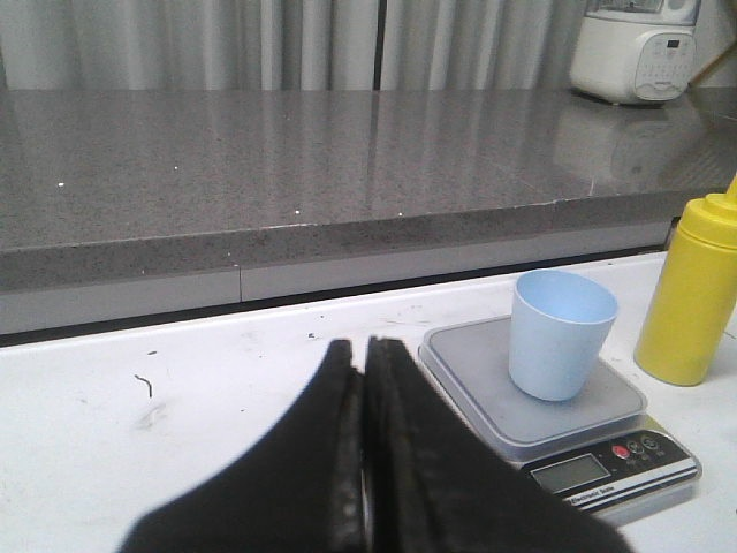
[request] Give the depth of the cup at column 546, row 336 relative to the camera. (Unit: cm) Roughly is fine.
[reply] 41 cm.
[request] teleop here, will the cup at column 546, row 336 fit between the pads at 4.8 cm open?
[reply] No.
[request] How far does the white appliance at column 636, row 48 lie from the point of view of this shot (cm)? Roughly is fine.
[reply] 113 cm.
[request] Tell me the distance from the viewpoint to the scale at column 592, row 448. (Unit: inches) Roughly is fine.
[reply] 17 in.
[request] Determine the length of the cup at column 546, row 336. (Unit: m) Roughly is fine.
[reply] 0.10 m.
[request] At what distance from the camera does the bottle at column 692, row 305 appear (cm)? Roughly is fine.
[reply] 49 cm.
